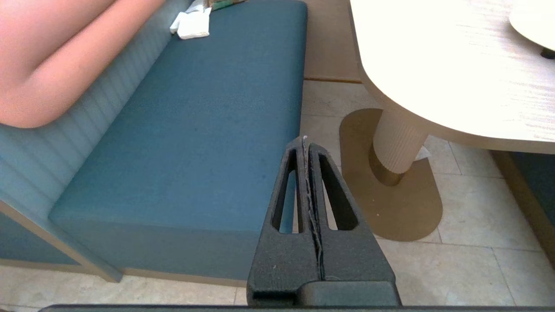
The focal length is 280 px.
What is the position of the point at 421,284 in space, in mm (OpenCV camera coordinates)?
(487, 421, 941)

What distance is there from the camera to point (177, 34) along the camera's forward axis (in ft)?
3.367

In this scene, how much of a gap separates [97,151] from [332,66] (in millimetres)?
1283

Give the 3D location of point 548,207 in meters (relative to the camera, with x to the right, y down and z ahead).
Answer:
(0.976, 0.173, 0.999)

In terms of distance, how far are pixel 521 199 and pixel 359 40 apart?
44.91 inches

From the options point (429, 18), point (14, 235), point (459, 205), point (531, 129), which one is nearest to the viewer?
point (531, 129)

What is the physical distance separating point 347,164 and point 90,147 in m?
0.944

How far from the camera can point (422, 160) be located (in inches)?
49.05

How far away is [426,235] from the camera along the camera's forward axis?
1030mm

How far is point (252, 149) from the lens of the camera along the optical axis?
2.157 ft

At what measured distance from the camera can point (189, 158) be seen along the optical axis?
634 millimetres

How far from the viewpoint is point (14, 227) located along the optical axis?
1.950ft

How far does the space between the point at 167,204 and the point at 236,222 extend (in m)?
0.143

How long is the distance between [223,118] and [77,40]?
335mm

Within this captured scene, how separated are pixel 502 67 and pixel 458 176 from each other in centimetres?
94.3

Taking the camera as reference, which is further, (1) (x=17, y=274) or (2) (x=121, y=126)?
(1) (x=17, y=274)

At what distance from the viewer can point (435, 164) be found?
1264 mm

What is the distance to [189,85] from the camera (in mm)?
821

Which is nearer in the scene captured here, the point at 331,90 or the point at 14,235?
the point at 14,235

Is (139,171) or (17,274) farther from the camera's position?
(17,274)

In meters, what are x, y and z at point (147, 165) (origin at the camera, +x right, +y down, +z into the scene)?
(-0.284, 0.013, 0.618)

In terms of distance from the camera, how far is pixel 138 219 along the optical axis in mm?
530

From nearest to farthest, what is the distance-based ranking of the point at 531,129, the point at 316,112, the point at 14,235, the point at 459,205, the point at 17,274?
the point at 531,129 → the point at 14,235 → the point at 17,274 → the point at 459,205 → the point at 316,112
